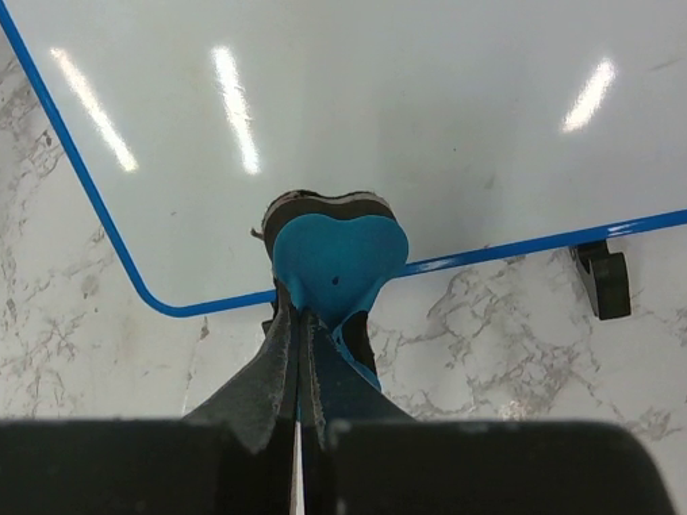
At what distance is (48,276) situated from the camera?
32.6 cm

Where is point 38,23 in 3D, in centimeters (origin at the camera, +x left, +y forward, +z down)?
(12.5, 20.5, -9.6)

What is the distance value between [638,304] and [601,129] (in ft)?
0.297

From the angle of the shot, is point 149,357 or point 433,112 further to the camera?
point 149,357

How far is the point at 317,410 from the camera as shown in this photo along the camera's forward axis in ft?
0.262

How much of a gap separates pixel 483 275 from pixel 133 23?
0.199 m

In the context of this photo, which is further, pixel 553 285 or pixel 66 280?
pixel 66 280

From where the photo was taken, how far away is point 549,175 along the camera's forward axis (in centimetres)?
23.4

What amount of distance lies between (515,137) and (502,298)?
84 millimetres

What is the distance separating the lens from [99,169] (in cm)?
23.9

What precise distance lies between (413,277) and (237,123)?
4.73 inches

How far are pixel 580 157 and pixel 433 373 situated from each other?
122mm

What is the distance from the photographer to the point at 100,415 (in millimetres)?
307

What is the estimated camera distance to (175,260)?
0.268 meters

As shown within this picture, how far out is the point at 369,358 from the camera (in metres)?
0.153

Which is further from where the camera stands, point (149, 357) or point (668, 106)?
point (149, 357)

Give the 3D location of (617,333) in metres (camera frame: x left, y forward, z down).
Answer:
(-0.129, 0.258, 0.036)

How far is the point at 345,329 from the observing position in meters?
0.149

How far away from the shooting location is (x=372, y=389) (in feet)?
0.301

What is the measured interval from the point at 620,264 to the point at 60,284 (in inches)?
12.34

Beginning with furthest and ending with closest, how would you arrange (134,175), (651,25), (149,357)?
(149,357), (134,175), (651,25)

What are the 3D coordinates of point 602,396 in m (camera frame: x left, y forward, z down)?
(-0.120, 0.255, 0.065)

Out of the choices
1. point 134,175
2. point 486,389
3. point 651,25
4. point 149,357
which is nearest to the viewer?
point 651,25
